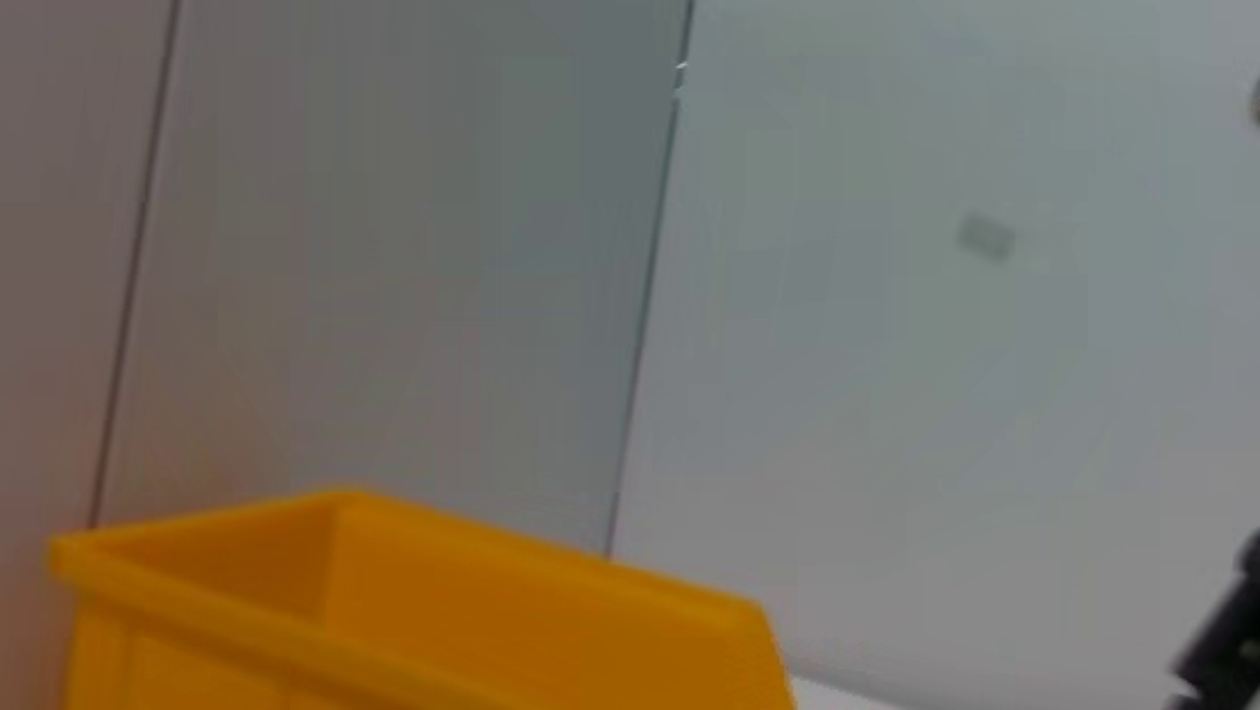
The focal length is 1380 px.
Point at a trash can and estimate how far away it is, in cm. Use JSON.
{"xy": [411, 620], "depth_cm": 51.4}
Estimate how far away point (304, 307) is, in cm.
54.3
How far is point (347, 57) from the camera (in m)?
0.549
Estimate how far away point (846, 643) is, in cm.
77.4
